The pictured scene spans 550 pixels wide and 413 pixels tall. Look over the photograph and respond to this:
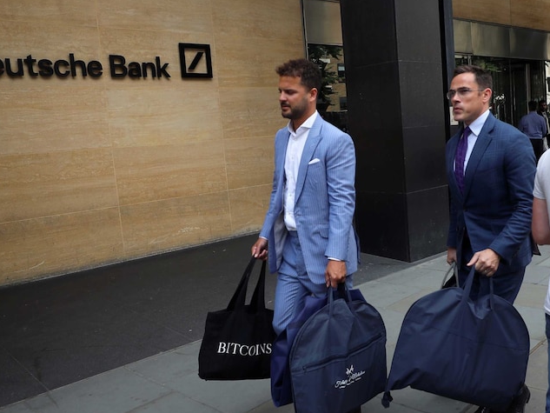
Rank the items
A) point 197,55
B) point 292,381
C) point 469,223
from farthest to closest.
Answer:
point 197,55 > point 469,223 > point 292,381

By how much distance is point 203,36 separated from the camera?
30.2 feet

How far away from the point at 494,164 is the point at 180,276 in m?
4.95

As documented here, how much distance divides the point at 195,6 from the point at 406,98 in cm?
384

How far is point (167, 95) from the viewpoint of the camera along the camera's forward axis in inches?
347

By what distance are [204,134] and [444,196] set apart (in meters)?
3.82

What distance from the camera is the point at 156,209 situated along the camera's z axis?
8716 mm

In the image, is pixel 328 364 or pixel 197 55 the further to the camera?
pixel 197 55

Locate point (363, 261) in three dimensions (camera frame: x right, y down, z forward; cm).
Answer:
(113, 70, 748)

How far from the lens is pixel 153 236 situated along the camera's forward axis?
28.5 ft

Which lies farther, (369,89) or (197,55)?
(197,55)

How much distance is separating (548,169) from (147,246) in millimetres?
7050

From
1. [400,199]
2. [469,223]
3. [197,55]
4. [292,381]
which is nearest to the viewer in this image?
[292,381]

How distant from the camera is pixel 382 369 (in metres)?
3.02

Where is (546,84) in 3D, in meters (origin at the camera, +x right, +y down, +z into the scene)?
(7.94, -3.55, 17.19)

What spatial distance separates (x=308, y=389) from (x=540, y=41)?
16.4 metres

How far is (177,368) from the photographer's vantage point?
4.41 meters

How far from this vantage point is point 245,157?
9833 millimetres

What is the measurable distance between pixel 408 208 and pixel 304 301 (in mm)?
4168

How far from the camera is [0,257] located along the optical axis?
23.8 ft

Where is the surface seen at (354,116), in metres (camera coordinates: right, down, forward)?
(1.02, -1.16, 7.61)

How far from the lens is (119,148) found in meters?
8.30

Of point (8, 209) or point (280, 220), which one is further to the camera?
point (8, 209)
